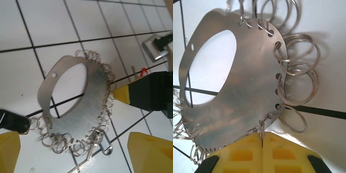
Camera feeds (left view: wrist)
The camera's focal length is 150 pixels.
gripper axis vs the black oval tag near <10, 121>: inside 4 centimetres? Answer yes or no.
No.
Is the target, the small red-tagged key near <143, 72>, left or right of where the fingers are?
Right.
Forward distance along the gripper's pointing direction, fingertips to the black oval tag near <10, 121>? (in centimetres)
7.8 centimetres.
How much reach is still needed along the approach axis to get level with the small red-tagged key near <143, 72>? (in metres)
0.277 metres.
